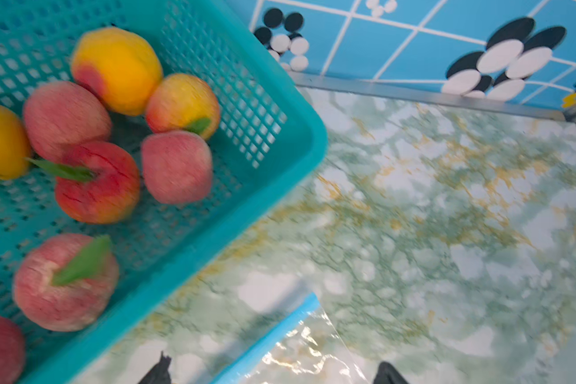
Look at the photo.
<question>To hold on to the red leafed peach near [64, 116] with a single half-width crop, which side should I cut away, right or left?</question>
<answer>right</answer>
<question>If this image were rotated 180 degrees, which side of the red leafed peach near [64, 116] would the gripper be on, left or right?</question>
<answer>left</answer>
